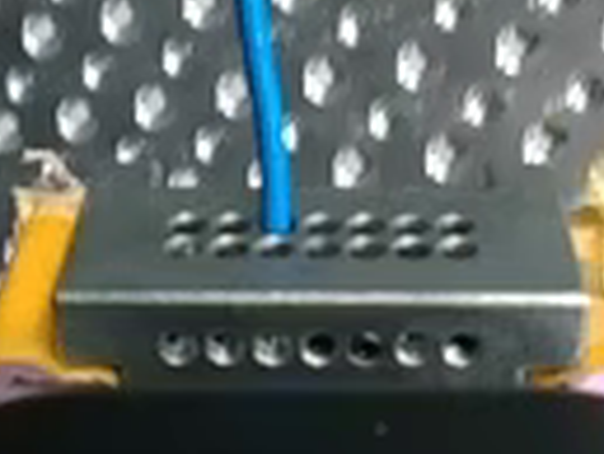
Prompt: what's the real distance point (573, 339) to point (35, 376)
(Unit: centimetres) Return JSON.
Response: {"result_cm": 4.4}

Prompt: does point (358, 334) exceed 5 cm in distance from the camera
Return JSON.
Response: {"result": true}

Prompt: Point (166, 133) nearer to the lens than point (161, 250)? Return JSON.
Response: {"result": false}

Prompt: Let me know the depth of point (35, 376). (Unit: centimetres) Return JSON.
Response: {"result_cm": 11.6}

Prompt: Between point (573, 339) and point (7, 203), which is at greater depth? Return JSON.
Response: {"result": "point (7, 203)"}

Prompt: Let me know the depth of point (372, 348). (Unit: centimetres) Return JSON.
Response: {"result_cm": 11.5}

